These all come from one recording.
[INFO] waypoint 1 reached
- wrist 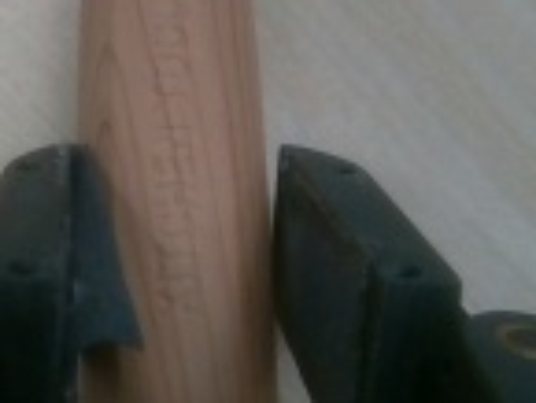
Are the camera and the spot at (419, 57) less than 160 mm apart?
Yes
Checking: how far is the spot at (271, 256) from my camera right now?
About 96 mm
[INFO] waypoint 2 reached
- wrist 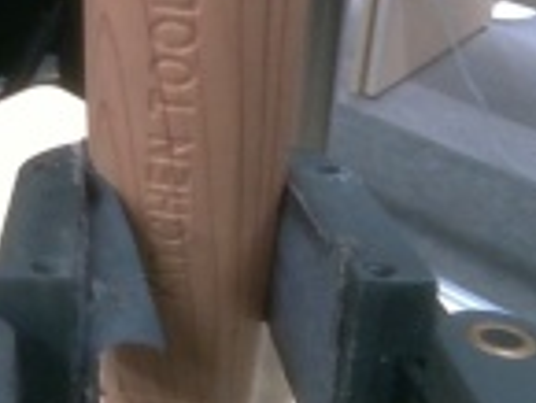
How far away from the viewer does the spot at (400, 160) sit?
About 1970 mm
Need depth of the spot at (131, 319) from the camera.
About 85 mm
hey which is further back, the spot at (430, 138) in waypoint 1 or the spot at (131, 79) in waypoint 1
The spot at (430, 138) in waypoint 1
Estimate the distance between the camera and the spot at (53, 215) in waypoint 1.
About 79 mm
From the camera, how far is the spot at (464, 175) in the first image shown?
About 126 mm
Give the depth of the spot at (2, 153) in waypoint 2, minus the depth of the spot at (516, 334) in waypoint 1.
562 mm
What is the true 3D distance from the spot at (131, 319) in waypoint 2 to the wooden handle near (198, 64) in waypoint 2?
About 28 mm
